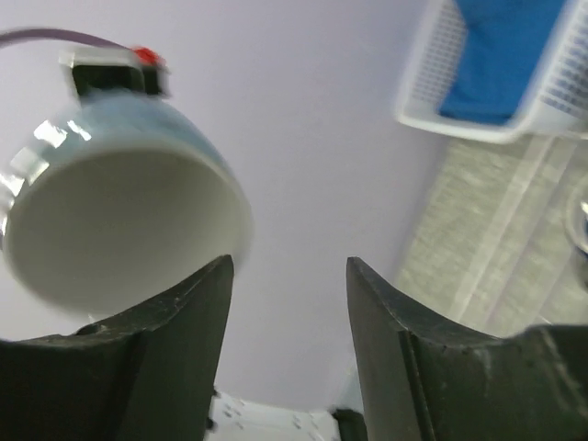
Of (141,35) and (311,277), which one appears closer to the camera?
(141,35)

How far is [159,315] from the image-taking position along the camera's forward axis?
0.276 ft

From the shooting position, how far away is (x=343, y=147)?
708mm

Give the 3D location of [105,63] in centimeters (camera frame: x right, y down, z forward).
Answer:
(-12.9, -10.2, 23.6)

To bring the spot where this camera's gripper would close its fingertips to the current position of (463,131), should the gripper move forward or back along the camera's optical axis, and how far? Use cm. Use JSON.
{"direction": "forward", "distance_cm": 32.7}

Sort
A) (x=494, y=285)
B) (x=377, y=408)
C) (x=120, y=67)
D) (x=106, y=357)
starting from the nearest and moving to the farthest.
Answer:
(x=106, y=357), (x=377, y=408), (x=120, y=67), (x=494, y=285)

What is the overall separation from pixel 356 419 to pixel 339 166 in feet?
1.476

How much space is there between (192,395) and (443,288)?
58.5 cm

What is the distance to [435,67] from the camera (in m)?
0.654

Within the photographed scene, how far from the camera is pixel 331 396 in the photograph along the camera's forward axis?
3.004 feet

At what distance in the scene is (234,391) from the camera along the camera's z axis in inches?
34.25

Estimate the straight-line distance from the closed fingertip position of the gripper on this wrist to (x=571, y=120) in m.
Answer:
0.424

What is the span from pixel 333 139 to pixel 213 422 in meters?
0.514

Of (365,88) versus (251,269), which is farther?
(251,269)

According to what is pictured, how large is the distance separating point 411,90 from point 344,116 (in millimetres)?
131

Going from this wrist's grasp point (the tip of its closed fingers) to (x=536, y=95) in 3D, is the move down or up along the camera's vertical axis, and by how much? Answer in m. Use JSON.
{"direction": "up", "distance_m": 0.145}

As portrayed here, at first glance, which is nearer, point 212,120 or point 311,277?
point 212,120

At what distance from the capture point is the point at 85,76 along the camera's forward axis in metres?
0.237

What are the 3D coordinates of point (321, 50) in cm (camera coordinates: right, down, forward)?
(3.6, -30.1, 64.6)

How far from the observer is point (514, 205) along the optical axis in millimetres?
499

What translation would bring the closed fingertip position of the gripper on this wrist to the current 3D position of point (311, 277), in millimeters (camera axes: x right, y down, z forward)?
(30, 113, 647)

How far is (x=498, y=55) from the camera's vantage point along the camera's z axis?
0.533m

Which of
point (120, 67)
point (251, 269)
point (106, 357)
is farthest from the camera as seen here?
point (251, 269)

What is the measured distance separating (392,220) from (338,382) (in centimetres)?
44.2

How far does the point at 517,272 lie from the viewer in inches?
18.43

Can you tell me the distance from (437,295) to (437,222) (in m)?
0.134

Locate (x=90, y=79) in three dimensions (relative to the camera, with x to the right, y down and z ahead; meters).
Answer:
(-0.141, -0.093, 0.239)
